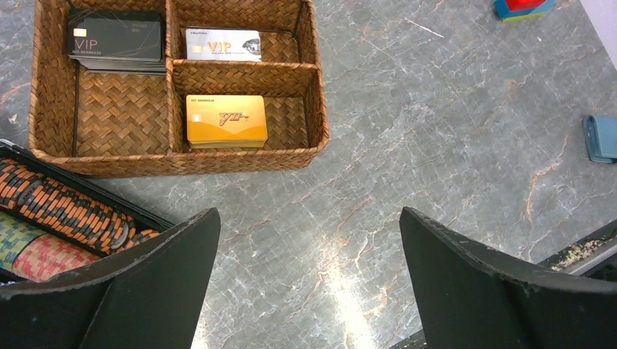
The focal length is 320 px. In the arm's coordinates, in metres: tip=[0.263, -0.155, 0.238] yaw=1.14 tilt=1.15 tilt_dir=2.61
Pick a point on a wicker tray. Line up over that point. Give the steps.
Wicker tray: at (174, 75)
Going straight down, the gripper lands at: (266, 241)
Offset right in the picture ≈ -0.105 m
Offset up in the picture ≈ 0.160 m
Picture right, in the arm's axes = (cos(yaw), sin(yaw)) = (cos(1.14), sin(1.14)) = (0.418, 0.909)
Picture up, in the arm's axes = (-sin(yaw), cos(yaw)) = (-0.909, 0.418)
Move = offset right × picture right + offset up × picture up = -0.105 × (0.418, 0.909) + 0.160 × (-0.909, 0.418) = (-0.189, -0.029) m
Goal = tip + move = (0.263, -0.155) + (-0.189, -0.029) = (0.074, -0.184) m
Distance to move = √((-0.189)² + (-0.029)²) = 0.191 m
Already lined up (within 0.02 m)? 0.191 ≥ 0.02, so no
